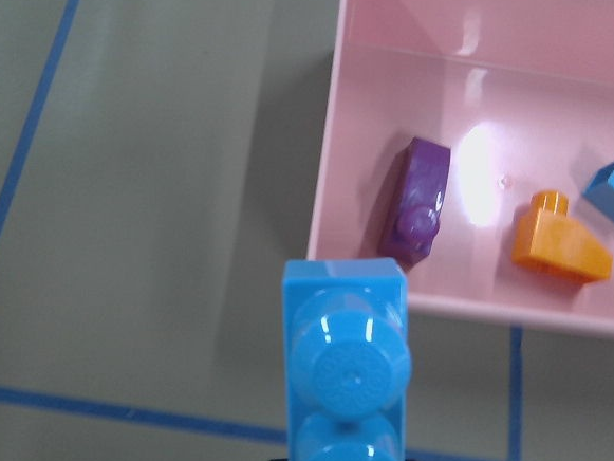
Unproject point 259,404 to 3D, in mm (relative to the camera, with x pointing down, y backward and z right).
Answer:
(126, -358, -34)

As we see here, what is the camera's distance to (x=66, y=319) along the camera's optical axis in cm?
36.4

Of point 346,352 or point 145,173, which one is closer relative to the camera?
point 346,352

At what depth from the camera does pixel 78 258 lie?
0.38 m

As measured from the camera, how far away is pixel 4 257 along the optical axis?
0.37 metres

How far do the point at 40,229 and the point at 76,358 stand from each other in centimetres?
10.3

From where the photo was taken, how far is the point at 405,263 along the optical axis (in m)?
0.38

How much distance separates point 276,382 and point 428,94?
0.27m

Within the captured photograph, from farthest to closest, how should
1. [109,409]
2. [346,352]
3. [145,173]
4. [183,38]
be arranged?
[183,38] → [145,173] → [109,409] → [346,352]

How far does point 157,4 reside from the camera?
1.421ft

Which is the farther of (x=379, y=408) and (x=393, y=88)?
(x=393, y=88)

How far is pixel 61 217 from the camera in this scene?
38.3 centimetres

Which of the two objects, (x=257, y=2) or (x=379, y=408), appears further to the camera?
(x=257, y=2)

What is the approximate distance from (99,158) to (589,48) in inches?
16.01

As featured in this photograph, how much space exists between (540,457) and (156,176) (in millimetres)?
360

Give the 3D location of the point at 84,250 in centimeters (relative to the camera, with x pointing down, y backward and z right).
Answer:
(1.5, -37.7, -17.1)

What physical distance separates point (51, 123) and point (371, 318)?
375 millimetres

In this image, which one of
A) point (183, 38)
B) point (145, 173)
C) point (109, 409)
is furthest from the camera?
point (183, 38)

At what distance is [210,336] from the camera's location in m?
0.37

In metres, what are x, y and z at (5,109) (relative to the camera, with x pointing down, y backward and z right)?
(-0.099, -0.402, -0.247)

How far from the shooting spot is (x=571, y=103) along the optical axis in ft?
1.39

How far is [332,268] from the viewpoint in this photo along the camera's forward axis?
0.14 m

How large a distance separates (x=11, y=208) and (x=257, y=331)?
0.702 ft
